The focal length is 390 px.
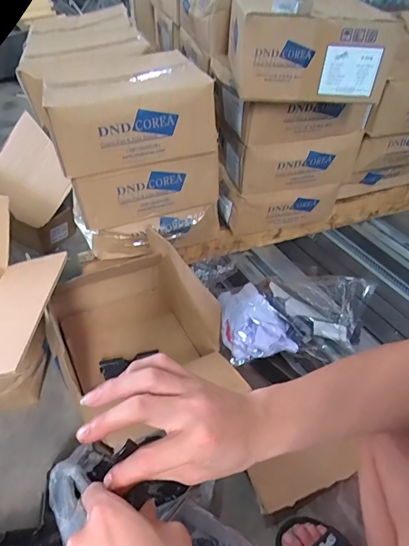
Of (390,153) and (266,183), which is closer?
(266,183)

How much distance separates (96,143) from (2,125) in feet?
4.650

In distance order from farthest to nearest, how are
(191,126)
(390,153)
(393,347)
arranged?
(390,153) > (191,126) > (393,347)

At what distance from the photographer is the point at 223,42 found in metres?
0.919

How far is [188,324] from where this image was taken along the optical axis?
91.8 cm

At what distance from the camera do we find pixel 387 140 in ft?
3.313

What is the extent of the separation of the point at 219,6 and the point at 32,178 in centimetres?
67.5

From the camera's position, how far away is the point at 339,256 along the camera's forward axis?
1191 mm

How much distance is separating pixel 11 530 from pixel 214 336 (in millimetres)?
482

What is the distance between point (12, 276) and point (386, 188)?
42.05 inches

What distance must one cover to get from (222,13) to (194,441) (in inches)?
36.96

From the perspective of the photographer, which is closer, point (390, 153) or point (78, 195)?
point (78, 195)

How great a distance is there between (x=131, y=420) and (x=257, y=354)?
0.606 m

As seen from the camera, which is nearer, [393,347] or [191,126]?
[393,347]

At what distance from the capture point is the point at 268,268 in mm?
1083

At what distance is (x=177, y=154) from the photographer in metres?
0.788

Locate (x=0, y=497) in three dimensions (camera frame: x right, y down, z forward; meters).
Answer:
(-0.366, 0.402, 0.702)

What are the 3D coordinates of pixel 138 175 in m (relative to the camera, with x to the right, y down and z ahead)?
(-0.134, -0.197, 0.797)

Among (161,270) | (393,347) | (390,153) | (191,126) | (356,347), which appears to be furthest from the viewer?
(390,153)

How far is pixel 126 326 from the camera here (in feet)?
3.110

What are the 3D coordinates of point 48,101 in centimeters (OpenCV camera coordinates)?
(-27.5, -30.2, 69.0)

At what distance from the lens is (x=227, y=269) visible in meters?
0.970

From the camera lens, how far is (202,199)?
0.901 metres
